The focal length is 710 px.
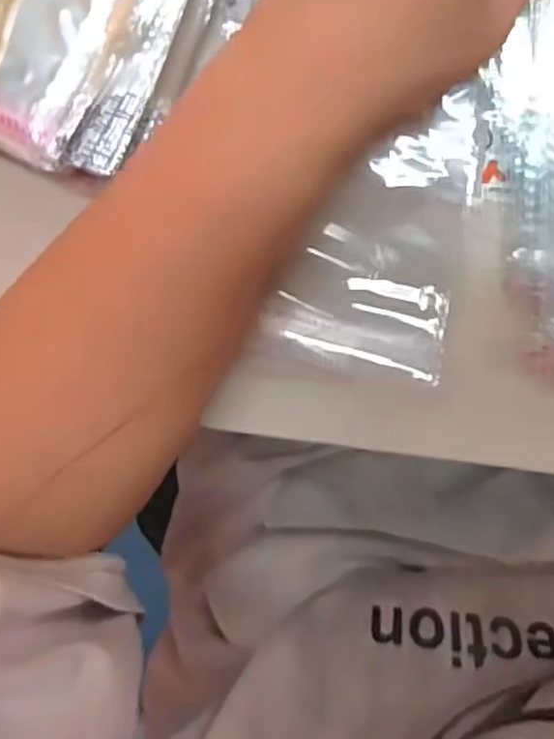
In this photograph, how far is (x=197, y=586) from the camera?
434 millimetres

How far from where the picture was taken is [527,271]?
264mm

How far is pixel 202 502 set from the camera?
45.7cm

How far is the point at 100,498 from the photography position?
27.0 cm

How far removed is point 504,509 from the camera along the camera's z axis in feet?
1.218

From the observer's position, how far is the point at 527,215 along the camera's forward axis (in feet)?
0.848

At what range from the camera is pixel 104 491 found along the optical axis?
269 mm

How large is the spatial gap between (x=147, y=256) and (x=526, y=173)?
14.2cm

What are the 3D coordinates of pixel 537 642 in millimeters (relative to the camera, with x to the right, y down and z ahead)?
(103, 100, 319)

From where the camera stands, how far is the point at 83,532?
0.278 meters

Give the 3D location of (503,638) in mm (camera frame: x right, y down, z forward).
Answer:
(90, 99, 320)

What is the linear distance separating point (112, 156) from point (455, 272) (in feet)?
0.453

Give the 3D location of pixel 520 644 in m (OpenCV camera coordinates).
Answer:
(0.097, 0.100, 0.319)

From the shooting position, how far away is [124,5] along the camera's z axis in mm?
231

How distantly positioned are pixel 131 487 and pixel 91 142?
0.415ft
